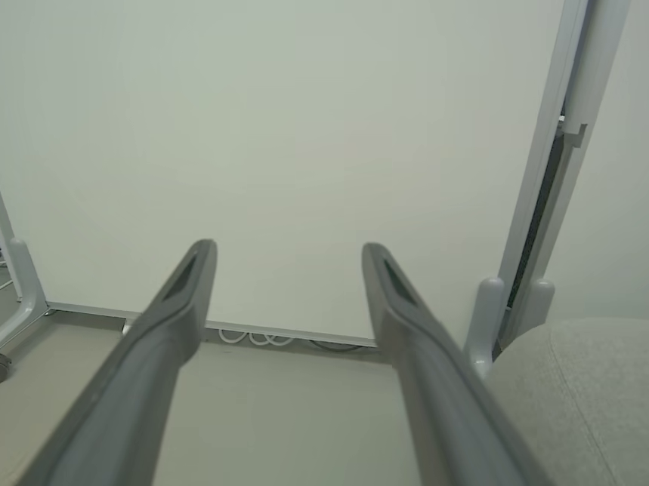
Question: Depth estimate for the point at (573, 152), please.
Answer: About 0.557 m.

Question: Estimate depth: the point at (601, 407).
Answer: About 0.301 m.

Question: Does the camera see the point at (119, 219) at a greater distance than the point at (437, 23)? Answer yes or no.
Answer: Yes.

Question: What's the camera depth reading for the point at (411, 112)?
Answer: About 0.546 m.

